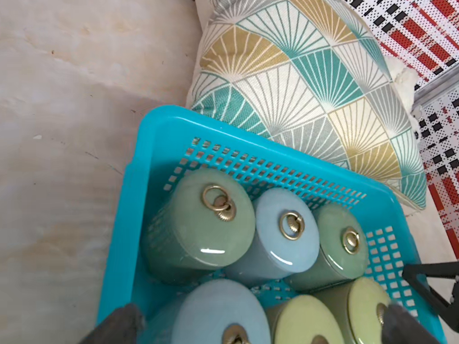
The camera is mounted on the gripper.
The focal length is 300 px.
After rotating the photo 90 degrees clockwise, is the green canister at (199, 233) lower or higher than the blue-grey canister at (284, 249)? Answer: Higher.
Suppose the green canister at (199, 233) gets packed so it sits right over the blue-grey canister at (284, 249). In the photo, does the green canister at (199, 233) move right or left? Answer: Right.
